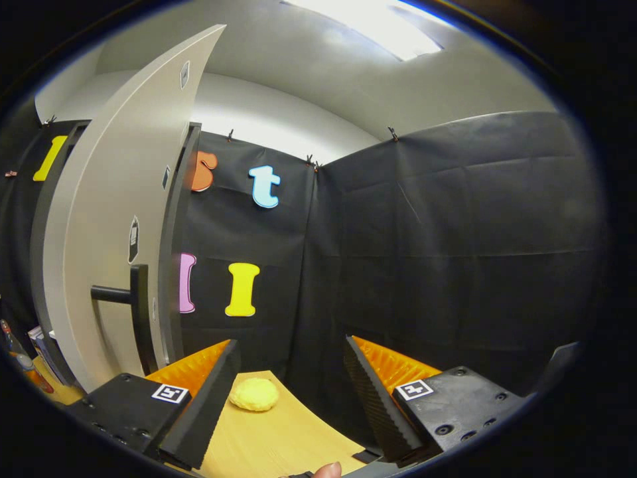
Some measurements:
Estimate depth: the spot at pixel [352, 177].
106.6 cm
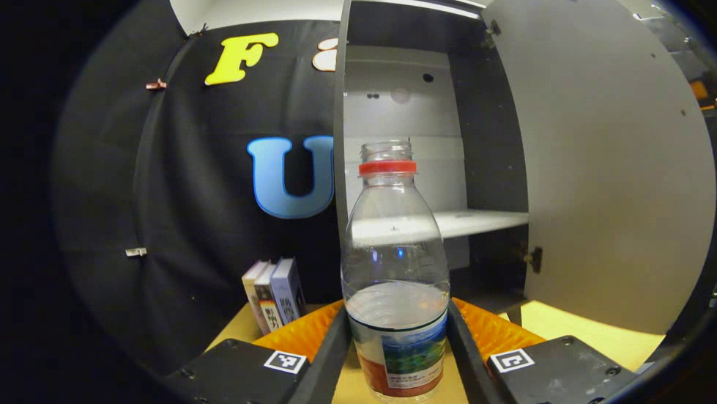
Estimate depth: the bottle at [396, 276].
10.4 cm
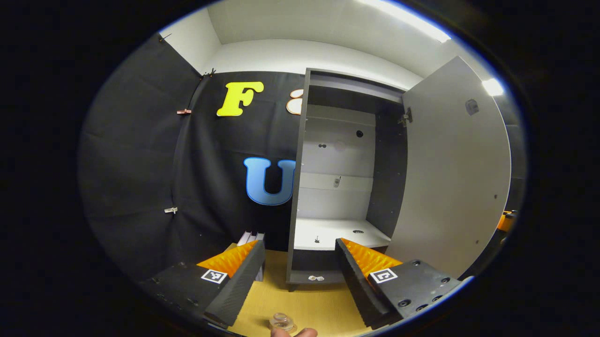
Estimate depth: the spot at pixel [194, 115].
75.5 cm
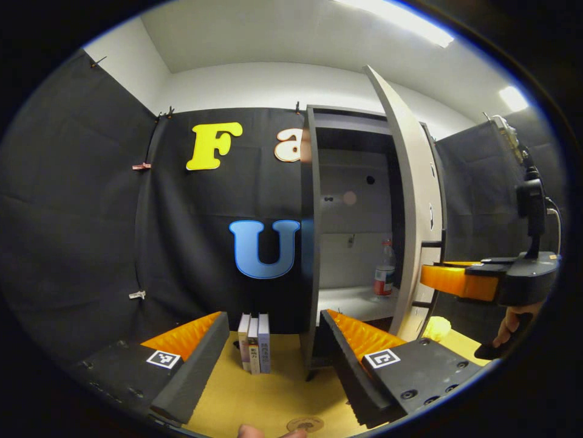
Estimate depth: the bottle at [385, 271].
51.6 cm
